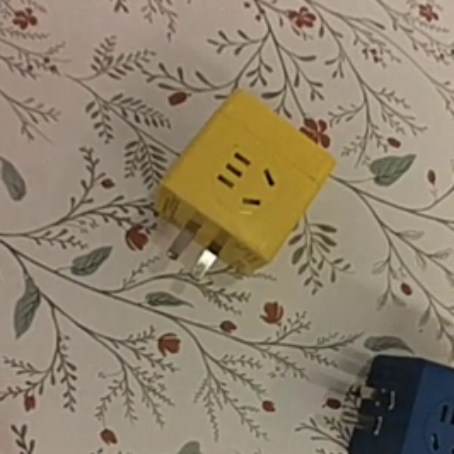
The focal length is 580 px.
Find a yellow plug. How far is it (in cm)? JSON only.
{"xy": [246, 180], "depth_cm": 24.7}
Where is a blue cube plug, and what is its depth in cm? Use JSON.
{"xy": [432, 419], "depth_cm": 26.8}
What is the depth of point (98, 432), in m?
0.27
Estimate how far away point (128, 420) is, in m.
0.28
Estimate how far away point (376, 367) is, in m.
0.32
